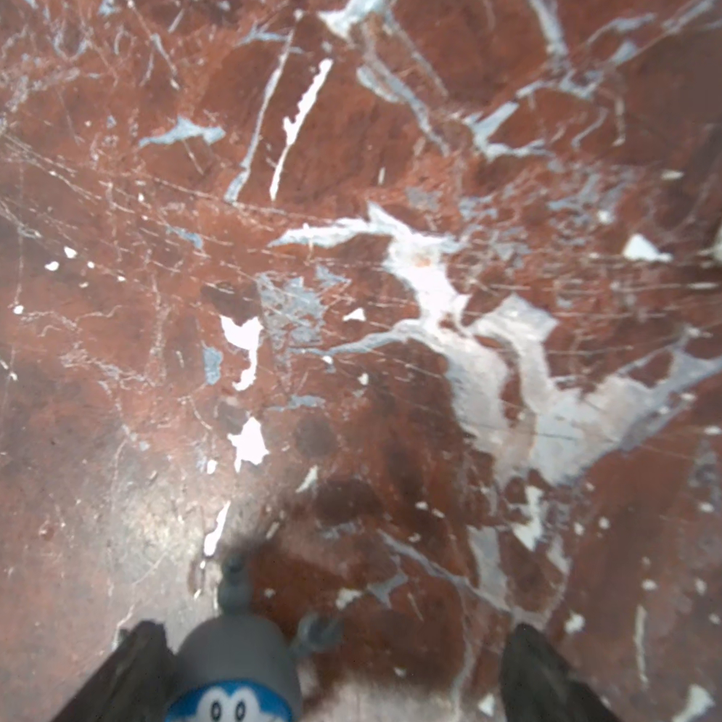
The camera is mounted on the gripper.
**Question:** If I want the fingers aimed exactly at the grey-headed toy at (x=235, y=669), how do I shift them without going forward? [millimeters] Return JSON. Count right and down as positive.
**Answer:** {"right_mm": -17, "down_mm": 5}

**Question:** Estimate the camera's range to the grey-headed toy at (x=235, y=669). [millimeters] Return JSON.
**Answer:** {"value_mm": 96}

